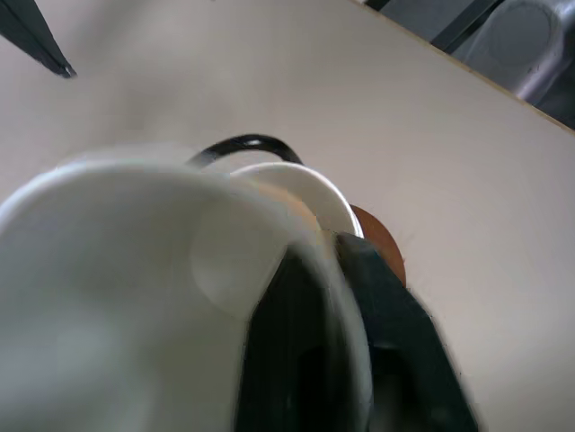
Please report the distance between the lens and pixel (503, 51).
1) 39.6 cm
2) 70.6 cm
1) 39.6 cm
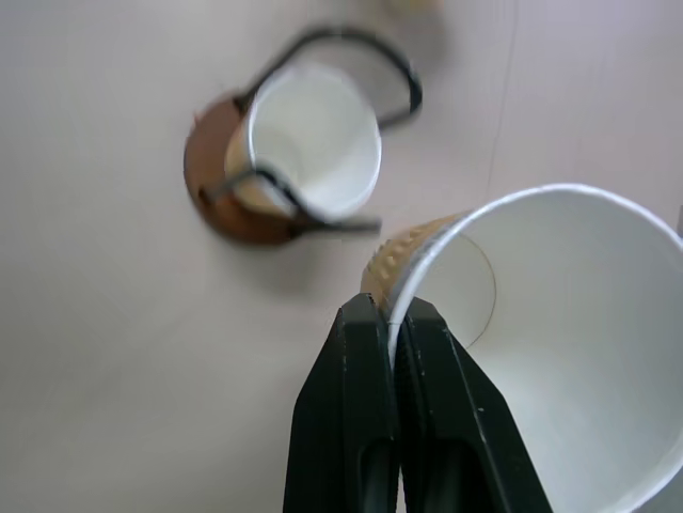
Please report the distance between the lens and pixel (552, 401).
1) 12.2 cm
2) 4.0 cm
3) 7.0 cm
1) 12.2 cm
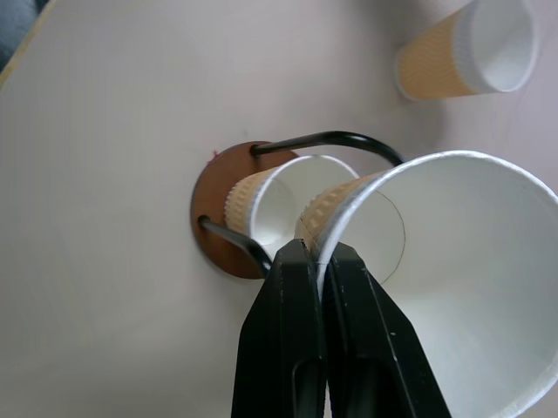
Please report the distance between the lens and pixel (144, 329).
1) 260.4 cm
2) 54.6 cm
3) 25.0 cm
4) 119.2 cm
3) 25.0 cm
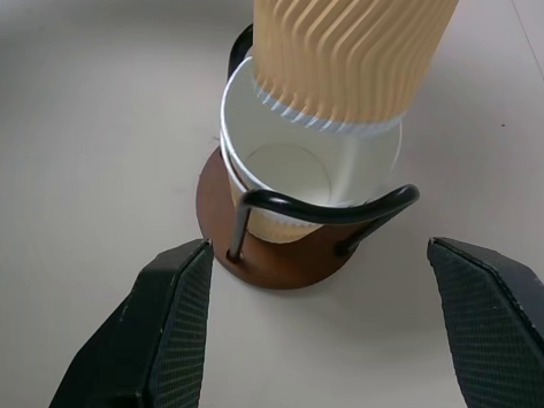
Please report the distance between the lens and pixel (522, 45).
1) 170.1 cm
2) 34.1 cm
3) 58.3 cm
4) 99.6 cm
2) 34.1 cm
